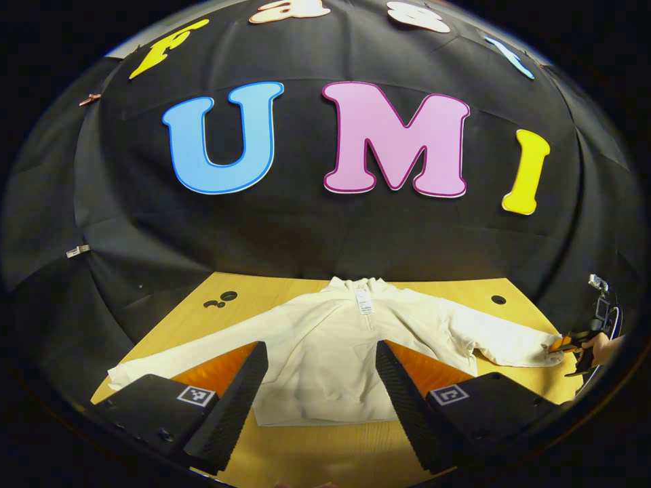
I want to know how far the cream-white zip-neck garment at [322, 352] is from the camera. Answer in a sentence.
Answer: The camera is 38.9cm from the cream-white zip-neck garment at [322, 352].
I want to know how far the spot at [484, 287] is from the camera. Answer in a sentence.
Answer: The camera is 56.1cm from the spot at [484, 287].
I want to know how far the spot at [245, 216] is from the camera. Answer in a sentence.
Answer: The camera is 54.0cm from the spot at [245, 216].
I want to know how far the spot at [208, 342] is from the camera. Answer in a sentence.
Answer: The camera is 39.8cm from the spot at [208, 342].
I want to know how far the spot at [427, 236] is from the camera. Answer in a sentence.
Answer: The camera is 52.3cm from the spot at [427, 236].
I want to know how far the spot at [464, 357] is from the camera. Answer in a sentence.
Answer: The camera is 31.4cm from the spot at [464, 357].
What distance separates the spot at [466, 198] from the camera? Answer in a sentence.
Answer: It's about 45.1cm away.
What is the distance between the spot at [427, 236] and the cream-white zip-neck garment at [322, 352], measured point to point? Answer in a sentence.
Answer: I get 40.8cm.
